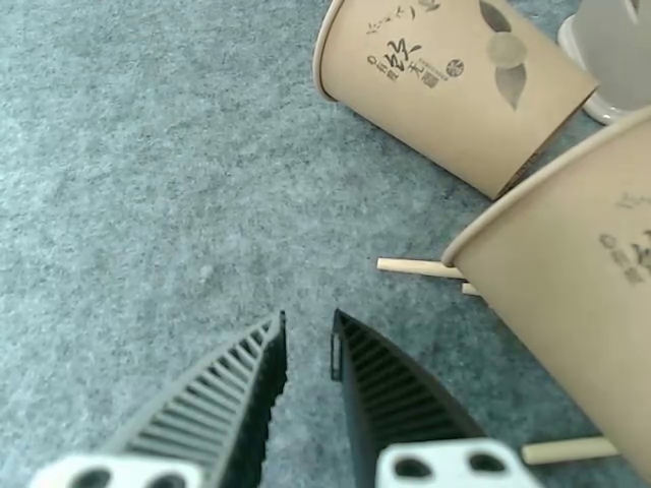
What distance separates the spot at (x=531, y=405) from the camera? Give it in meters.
About 0.147 meters.
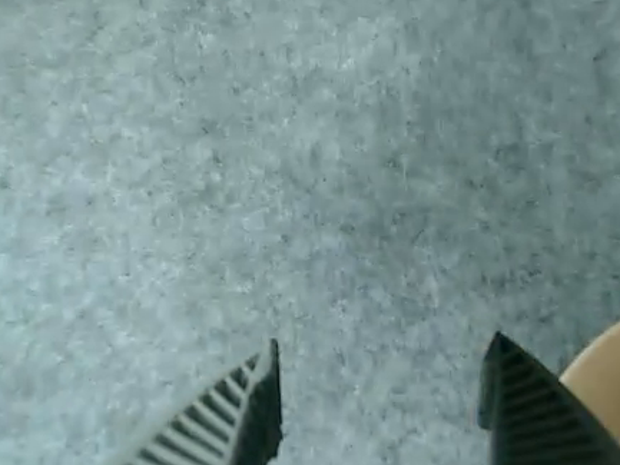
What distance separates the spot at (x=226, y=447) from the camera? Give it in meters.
About 0.096 meters.
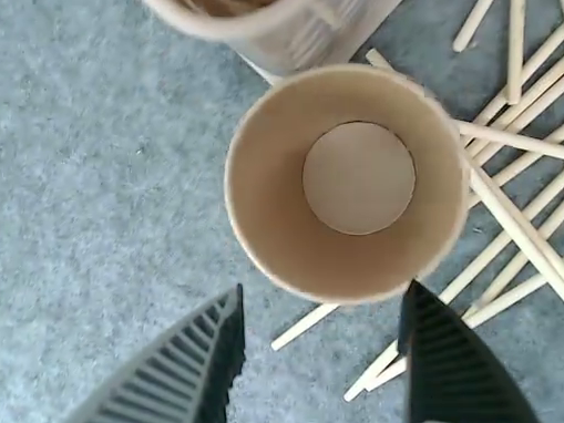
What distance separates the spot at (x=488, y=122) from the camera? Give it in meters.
About 0.206 meters.
